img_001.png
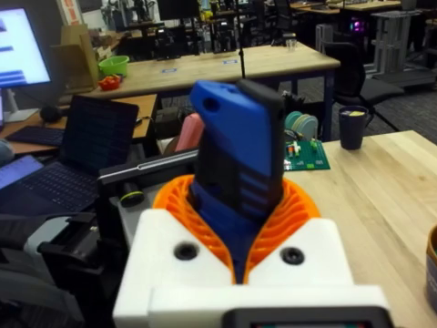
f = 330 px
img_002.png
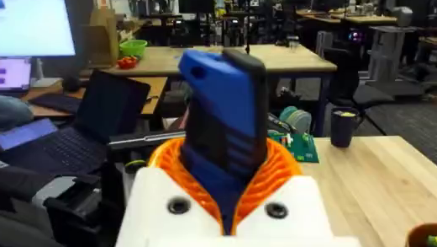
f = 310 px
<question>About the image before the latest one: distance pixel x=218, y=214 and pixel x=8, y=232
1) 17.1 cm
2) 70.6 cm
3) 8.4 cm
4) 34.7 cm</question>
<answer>4</answer>
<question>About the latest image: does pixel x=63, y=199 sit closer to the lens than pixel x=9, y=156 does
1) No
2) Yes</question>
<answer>2</answer>
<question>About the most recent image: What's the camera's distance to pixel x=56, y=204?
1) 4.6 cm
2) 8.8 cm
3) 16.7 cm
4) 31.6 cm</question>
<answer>4</answer>
